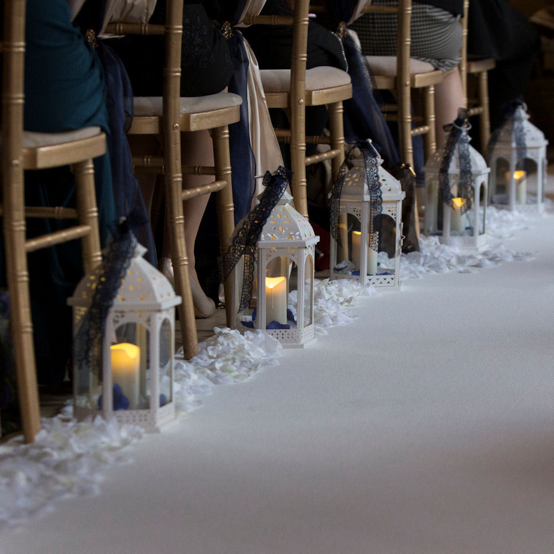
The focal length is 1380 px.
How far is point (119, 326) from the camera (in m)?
2.27
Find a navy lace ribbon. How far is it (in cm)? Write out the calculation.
Pixel: (103, 301)
Opposite edges: (80, 373), (126, 221)
Apparent size = √((126 − 80)² + (373 − 221)²) = 159 px
Actual size ≈ 25.8 cm
Depth = focal length × actual size ÷ apparent size = 1380 × 25.8 ÷ 159 = 223.9 cm
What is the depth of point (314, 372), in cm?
262.2
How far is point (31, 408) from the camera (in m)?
2.22
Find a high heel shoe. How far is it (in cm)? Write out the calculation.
Pixel: (196, 290)
Opposite edges: (160, 260), (213, 314)
Apparent size = √((213 − 160)² + (314 − 260)²) = 76 px
Actual size ≈ 16.2 cm
Depth = focal length × actual size ÷ apparent size = 1380 × 16.2 ÷ 76 = 294.2 cm
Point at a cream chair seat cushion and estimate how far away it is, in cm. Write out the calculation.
Pixel: (187, 103)
Opposite edges: (135, 107), (241, 100)
Apparent size = √((241 − 135)² + (107 − 100)²) = 106 px
Actual size ≈ 20.9 cm
Depth = focal length × actual size ÷ apparent size = 1380 × 20.9 ÷ 106 = 272.1 cm
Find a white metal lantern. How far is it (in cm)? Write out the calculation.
Pixel: (129, 349)
Opposite edges: (126, 422), (138, 244)
Apparent size = √((138 − 126)² + (422 − 244)²) = 178 px
Actual size ≈ 29.5 cm
Depth = focal length × actual size ÷ apparent size = 1380 × 29.5 ÷ 178 = 228.7 cm
